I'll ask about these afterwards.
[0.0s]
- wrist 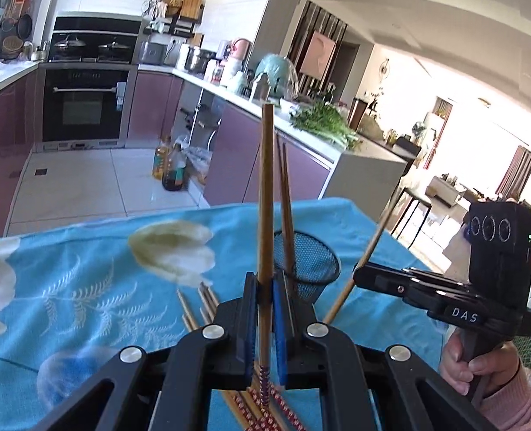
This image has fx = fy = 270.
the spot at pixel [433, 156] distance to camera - 5.50 metres.
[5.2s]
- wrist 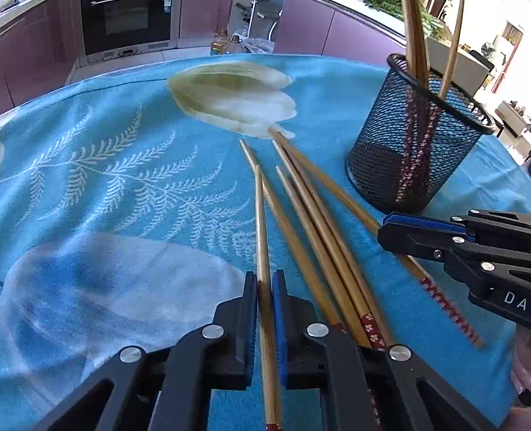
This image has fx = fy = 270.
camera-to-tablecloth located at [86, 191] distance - 0.15 metres.
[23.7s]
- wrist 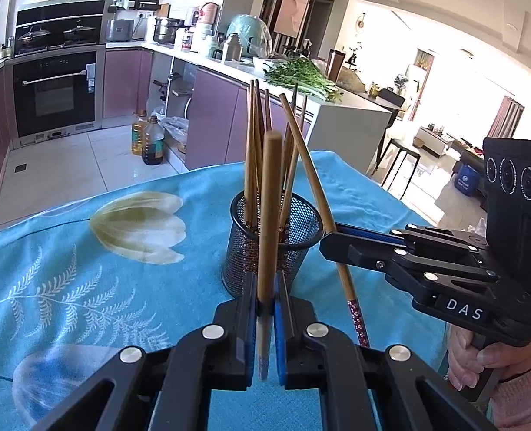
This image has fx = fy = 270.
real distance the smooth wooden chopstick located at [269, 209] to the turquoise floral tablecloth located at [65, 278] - 0.25 metres.
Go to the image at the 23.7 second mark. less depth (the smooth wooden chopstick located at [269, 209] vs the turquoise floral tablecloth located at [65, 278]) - The smooth wooden chopstick.
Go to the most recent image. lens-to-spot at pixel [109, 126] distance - 1.98 metres.
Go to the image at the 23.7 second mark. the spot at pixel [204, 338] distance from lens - 0.08 metres.
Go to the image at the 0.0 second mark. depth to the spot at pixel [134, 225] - 0.35 metres.
